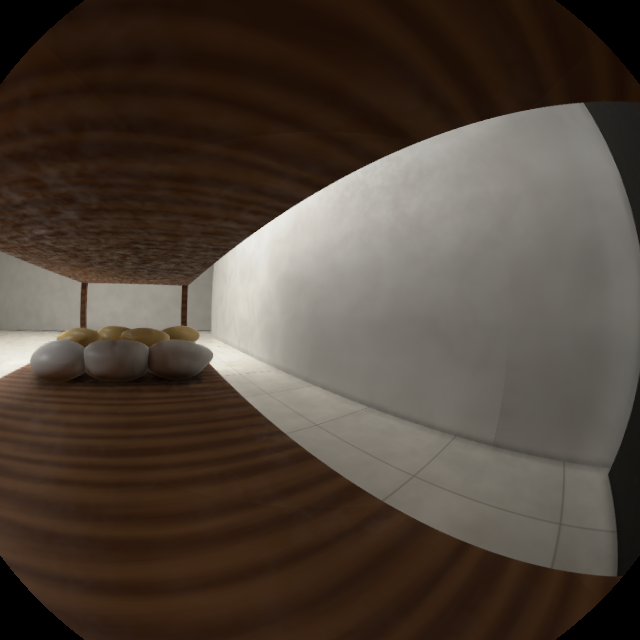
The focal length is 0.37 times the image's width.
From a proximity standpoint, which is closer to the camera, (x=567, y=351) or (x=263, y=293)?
(x=567, y=351)

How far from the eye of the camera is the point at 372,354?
1.204 meters

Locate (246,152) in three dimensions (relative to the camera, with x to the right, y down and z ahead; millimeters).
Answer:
(-85, -193, 220)

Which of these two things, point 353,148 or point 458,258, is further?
point 458,258

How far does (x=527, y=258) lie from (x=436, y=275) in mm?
399

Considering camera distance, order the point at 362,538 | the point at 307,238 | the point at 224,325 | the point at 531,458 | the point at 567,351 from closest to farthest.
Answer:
the point at 362,538 → the point at 567,351 → the point at 531,458 → the point at 307,238 → the point at 224,325

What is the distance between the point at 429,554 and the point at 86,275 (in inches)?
64.34

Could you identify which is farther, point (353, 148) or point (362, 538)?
point (353, 148)

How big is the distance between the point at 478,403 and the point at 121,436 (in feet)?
3.548

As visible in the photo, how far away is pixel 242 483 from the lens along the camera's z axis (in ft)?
0.814

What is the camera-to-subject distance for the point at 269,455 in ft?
1.064

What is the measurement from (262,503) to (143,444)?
233mm

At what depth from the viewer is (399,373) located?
1069 millimetres

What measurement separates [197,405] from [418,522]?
0.498 meters

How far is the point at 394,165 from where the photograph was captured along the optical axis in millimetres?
1048

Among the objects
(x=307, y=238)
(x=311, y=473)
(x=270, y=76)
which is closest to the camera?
(x=270, y=76)

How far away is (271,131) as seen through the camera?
0.186m

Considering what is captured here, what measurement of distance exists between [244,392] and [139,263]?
0.948 m

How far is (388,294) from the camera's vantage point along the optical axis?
112.6 cm

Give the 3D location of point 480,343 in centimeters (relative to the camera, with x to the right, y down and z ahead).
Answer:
(61.0, 8.9, 76.6)

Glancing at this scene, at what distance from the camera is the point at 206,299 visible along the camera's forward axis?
548.0 centimetres

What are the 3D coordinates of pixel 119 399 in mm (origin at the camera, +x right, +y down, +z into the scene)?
(-493, 195, 420)

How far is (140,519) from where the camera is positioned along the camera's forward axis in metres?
0.138
